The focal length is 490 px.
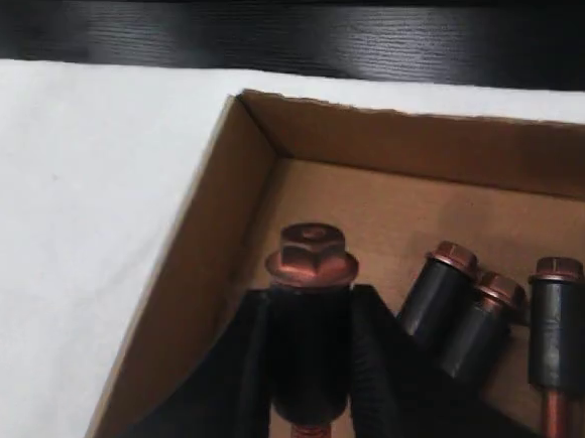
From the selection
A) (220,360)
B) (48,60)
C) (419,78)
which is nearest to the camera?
(220,360)

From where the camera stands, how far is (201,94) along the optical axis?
0.918 ft

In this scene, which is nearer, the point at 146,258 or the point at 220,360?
the point at 220,360

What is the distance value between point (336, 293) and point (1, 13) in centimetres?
38.2

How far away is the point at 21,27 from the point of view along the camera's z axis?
350 mm

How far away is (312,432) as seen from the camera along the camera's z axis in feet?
0.37

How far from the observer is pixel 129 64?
0.31 m

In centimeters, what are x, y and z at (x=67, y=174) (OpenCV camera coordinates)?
(-12.6, -2.5, 28.2)

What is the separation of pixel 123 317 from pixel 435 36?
20.1cm

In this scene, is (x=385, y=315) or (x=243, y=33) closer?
(x=385, y=315)

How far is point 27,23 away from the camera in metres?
0.35

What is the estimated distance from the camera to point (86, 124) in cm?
29.5

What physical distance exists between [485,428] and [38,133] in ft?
0.99

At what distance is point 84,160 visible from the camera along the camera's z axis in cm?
28.3

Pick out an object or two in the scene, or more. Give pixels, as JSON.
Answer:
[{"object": "cardboard box", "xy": [426, 144]}]

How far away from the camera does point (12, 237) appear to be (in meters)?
0.27

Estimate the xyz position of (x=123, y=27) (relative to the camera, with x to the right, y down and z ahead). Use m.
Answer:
(-0.109, -0.124, 0.321)
